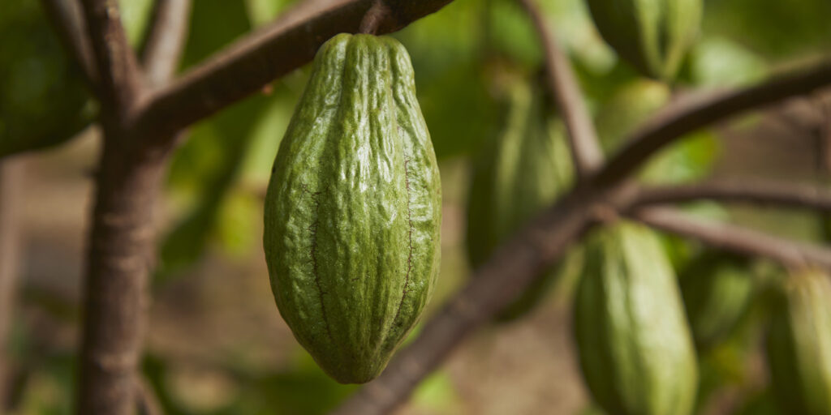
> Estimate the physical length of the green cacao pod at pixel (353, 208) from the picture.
154 mm.
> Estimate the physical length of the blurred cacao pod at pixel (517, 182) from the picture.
180 mm.
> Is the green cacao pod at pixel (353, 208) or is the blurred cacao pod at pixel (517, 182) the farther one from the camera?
The blurred cacao pod.
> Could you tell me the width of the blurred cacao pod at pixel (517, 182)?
71 mm.
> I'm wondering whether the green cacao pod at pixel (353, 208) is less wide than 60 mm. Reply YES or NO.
NO.
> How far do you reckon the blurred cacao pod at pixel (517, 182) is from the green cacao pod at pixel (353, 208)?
393 mm.
